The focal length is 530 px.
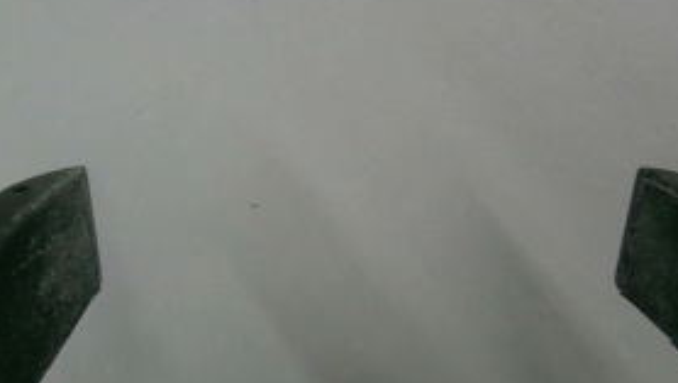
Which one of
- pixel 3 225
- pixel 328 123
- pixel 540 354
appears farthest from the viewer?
pixel 328 123

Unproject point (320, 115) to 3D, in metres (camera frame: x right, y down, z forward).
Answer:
(-0.005, -0.020, 0.142)

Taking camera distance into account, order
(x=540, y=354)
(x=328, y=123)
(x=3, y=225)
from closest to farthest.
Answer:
(x=3, y=225)
(x=540, y=354)
(x=328, y=123)

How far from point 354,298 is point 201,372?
3.9 centimetres

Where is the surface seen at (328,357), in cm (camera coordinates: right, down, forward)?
(-0.3, 3.7, 12.3)

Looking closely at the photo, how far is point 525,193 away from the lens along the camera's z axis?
132mm

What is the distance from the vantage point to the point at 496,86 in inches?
5.56

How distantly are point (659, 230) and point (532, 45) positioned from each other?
77 millimetres

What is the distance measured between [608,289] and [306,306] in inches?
2.70

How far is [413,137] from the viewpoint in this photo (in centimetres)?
13.8

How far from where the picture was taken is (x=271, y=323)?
0.126 m

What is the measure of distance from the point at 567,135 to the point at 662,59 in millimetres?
34

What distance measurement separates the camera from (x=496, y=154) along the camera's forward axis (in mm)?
135

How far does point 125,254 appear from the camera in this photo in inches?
5.25

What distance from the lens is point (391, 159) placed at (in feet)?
0.448

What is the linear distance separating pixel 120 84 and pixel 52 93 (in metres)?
0.021

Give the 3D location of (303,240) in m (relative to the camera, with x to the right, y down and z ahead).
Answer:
(-0.009, 0.012, 0.131)

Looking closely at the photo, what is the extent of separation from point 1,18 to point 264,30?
86 mm

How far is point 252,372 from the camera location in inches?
4.84

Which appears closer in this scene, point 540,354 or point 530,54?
point 540,354

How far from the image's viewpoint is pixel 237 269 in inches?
5.13

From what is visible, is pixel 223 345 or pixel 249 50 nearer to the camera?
pixel 223 345

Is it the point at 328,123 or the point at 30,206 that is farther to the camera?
the point at 328,123
